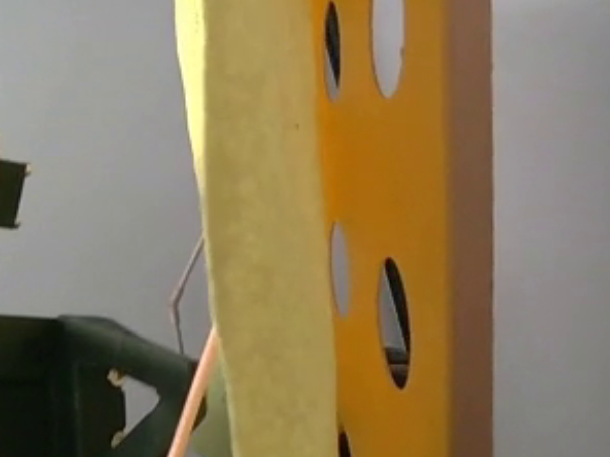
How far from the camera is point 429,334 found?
100 millimetres

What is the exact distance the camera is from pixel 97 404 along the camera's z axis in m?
0.247

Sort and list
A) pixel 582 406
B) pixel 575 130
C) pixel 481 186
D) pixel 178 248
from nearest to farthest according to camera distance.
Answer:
pixel 481 186, pixel 575 130, pixel 582 406, pixel 178 248

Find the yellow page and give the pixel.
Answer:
(256, 260)

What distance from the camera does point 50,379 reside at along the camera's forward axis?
25.5 cm

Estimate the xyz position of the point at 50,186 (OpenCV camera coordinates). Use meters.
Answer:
(-0.253, -0.042, 0.803)

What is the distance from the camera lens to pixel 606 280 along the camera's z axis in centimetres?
71.1

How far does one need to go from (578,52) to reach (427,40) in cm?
63.0

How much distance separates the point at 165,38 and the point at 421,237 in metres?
0.787

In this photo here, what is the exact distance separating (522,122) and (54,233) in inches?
18.49

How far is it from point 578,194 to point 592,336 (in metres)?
0.139

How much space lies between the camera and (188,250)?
2.851 ft

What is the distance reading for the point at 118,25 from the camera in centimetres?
82.4

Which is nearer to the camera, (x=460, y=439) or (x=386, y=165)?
(x=460, y=439)

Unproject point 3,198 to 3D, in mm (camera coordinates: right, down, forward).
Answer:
(-100, -10, 267)

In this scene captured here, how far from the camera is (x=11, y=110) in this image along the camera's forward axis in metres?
0.785

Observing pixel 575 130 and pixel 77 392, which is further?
pixel 575 130

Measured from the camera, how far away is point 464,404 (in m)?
0.094
